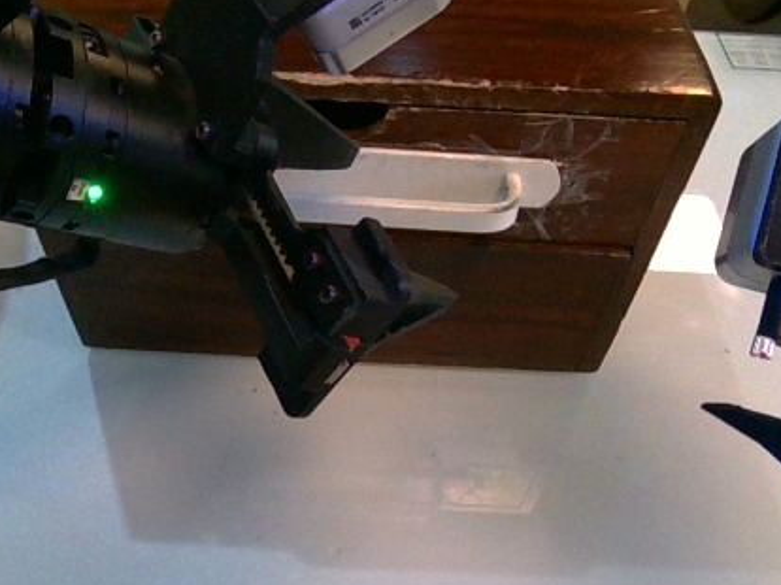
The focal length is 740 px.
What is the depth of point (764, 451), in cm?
25.5
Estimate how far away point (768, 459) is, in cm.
25.5
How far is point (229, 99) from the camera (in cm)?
19.9
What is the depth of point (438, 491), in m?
0.633
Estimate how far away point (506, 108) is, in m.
0.356
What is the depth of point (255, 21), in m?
0.188
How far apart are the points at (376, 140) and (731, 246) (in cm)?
20.8
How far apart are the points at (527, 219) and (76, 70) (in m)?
0.279
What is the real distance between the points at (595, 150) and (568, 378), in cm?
17.6
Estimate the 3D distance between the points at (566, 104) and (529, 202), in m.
0.054
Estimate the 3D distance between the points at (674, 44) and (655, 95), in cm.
5.2
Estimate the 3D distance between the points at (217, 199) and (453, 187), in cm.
19.6
